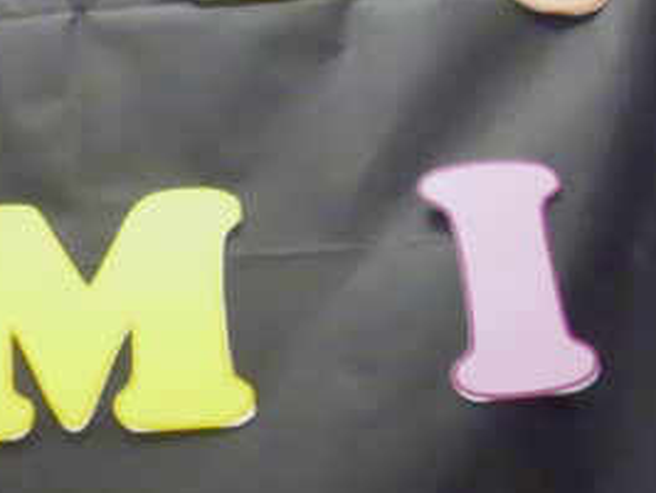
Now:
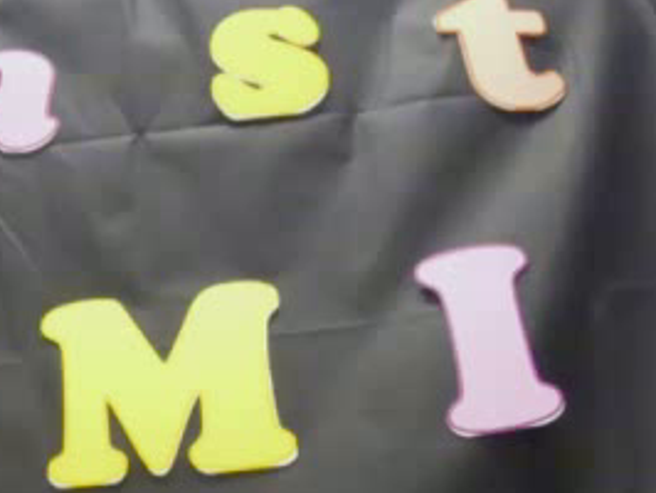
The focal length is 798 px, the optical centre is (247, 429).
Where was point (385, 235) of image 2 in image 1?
[380, 142]
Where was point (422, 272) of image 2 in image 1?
[429, 189]
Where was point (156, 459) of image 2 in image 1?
[71, 410]
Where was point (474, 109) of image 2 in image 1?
[497, 6]
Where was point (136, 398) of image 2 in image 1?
[50, 329]
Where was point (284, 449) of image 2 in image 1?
[237, 404]
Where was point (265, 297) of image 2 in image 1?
[223, 208]
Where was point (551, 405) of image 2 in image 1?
[582, 368]
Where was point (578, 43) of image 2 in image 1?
out of view
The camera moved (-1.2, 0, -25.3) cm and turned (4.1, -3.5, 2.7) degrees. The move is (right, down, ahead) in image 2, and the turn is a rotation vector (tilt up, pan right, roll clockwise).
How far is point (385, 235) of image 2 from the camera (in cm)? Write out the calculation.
Same point in image 1: (380, 142)
Lens distortion: too large to triangulate
Depth by eye ~ 113.4 cm
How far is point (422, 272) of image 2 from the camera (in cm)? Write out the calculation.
Same point in image 1: (429, 189)
Lens distortion: too large to triangulate
Depth by eye ~ 112.0 cm
